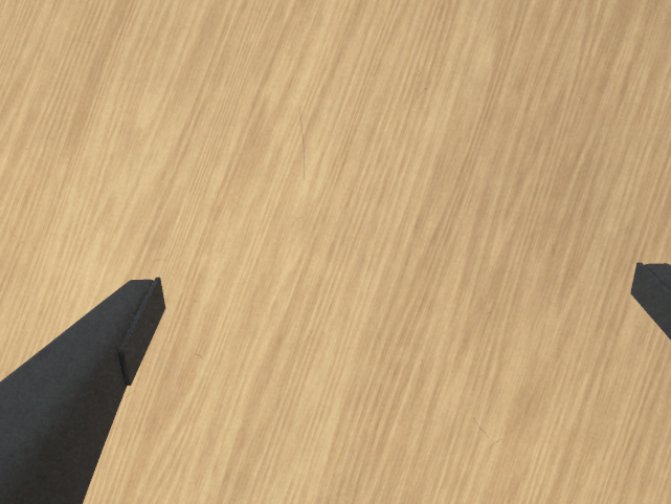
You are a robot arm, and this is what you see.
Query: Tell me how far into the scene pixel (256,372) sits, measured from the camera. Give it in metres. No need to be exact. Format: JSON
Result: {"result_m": 0.21}
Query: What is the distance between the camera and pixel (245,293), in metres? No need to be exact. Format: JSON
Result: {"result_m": 0.21}
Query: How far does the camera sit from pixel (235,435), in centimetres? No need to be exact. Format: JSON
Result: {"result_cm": 21}
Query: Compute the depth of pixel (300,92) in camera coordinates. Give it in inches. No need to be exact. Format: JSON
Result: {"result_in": 8}
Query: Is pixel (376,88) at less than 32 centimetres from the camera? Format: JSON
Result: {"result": true}
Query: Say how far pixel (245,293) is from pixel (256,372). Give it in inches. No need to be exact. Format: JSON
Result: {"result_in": 1}
